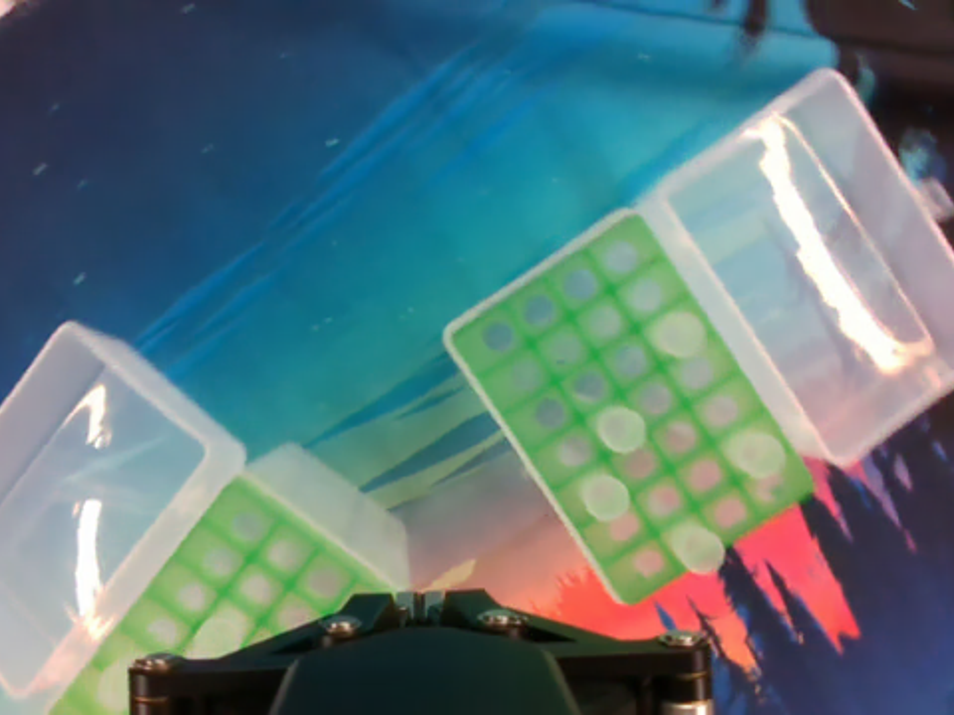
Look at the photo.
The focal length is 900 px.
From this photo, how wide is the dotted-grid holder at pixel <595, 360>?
approximately 8.5 centimeters
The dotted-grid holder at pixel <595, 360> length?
approximately 12.3 centimeters
